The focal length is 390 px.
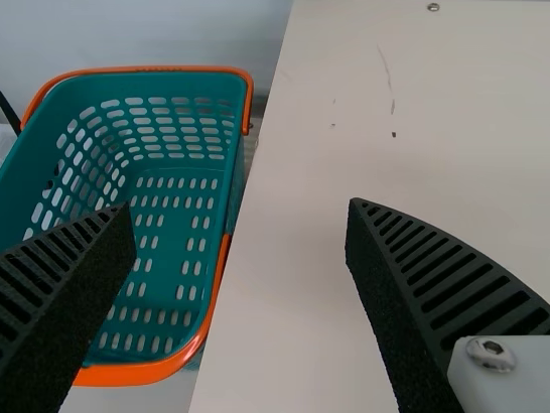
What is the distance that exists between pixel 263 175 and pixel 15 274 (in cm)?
28.3

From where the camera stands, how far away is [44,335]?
0.081 metres

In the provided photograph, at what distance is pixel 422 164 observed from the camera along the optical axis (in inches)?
14.16

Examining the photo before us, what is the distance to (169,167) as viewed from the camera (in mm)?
656

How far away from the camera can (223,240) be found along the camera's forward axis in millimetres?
356

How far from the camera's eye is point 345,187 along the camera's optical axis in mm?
352

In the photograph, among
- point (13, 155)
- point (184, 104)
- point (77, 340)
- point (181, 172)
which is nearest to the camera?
point (77, 340)

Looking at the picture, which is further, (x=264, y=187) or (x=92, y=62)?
(x=92, y=62)

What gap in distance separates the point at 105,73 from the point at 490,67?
0.469 m

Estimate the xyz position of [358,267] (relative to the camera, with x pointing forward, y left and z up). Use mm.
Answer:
(124, -26, -19)

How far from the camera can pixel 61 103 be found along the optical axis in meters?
0.499

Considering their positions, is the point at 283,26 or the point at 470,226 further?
the point at 283,26

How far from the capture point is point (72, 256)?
0.100 m

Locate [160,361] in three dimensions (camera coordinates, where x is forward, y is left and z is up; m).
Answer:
(0.317, 0.093, -0.126)

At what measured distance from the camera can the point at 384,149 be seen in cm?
37.1

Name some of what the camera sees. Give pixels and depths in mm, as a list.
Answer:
- basket [158,223]: 608 mm

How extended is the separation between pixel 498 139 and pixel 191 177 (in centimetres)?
44.3

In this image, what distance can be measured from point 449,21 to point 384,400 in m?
0.416
